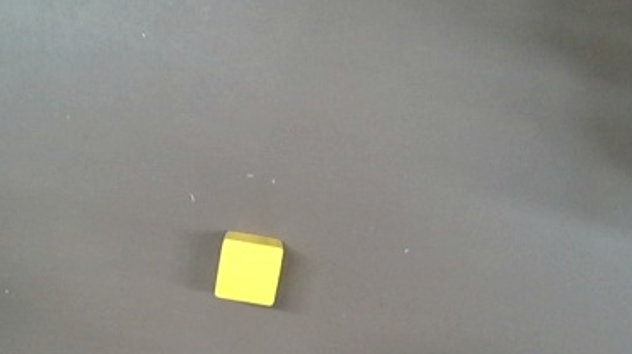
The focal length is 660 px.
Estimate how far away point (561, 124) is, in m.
0.549
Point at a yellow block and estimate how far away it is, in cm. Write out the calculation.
Location: (249, 266)
Edges: (243, 302), (255, 235)
Apparent size = √((255 - 243)² + (302 - 235)²) = 68 px
Actual size ≈ 5.6 cm
Depth = focal length · actual size / apparent size = 660 · 5.6 / 68 = 54.4 cm
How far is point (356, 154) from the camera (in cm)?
56.4
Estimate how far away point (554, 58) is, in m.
0.540
